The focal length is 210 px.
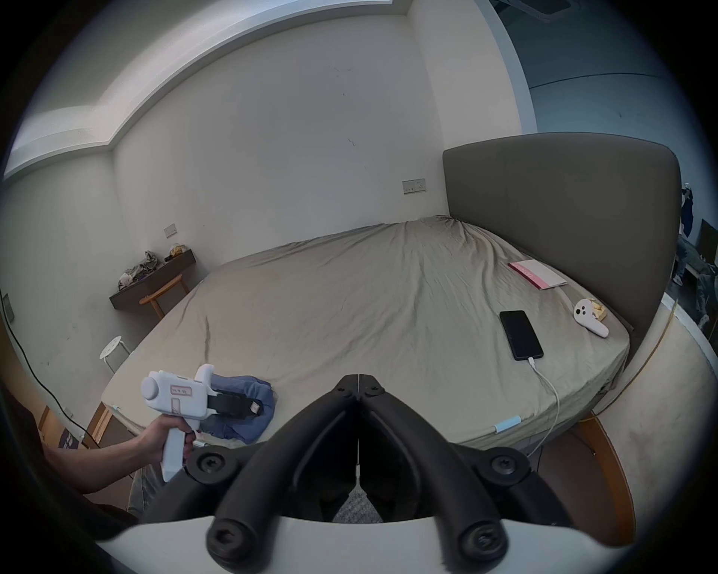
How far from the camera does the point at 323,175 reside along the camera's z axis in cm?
137.3

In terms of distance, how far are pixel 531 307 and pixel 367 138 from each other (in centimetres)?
142.1

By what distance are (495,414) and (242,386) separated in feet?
1.658

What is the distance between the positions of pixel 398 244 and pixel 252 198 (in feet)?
3.846

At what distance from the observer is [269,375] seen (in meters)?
0.472

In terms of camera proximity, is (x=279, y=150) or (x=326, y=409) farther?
(x=279, y=150)

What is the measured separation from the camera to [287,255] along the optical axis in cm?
133.3

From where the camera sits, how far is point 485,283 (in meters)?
0.628

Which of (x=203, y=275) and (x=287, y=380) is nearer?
(x=287, y=380)

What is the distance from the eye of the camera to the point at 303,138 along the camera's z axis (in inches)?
48.54

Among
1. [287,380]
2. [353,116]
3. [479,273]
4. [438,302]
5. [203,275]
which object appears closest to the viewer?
[287,380]

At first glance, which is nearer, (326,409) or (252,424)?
(326,409)

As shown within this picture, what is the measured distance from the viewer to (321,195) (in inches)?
56.76

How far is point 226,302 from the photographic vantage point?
0.901 metres

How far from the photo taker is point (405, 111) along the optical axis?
1157mm

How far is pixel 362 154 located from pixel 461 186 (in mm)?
713

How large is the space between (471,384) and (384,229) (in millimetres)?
1216

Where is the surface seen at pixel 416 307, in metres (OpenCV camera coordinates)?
(0.168, 0.058, 0.604)

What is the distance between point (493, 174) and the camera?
31.53 inches

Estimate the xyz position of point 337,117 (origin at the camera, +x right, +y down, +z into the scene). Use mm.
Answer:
(-149, -1188, 1172)

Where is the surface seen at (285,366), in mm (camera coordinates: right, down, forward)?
(-185, 199, 495)

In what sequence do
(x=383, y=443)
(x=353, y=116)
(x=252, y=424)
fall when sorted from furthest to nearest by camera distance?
(x=353, y=116) > (x=252, y=424) > (x=383, y=443)

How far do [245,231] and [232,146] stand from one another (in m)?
0.710
